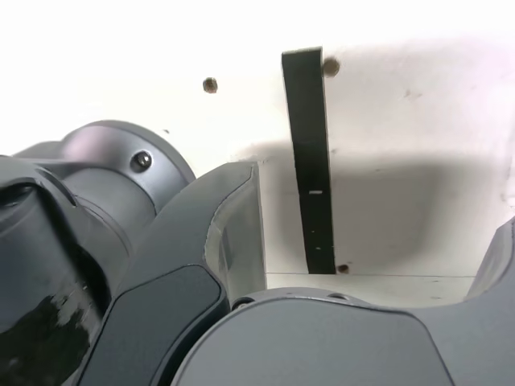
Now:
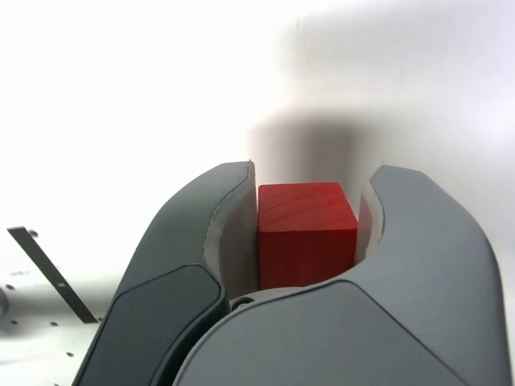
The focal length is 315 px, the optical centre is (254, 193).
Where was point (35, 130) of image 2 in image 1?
out of view
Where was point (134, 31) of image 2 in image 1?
out of view
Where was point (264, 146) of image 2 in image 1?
out of view
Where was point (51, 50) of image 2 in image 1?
out of view
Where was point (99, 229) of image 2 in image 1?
[487, 59]
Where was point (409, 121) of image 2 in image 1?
out of view
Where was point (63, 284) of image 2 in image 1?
[322, 191]
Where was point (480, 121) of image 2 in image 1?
out of view
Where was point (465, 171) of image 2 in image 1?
out of view
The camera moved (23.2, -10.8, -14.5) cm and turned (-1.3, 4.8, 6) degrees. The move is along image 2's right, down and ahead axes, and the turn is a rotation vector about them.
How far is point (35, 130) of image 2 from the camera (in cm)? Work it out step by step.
Match in image 1: out of view, so can't triangulate
Depth ≈ 24.2 cm
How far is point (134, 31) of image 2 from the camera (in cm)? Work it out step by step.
Match in image 1: out of view, so can't triangulate
Depth ≈ 20.0 cm
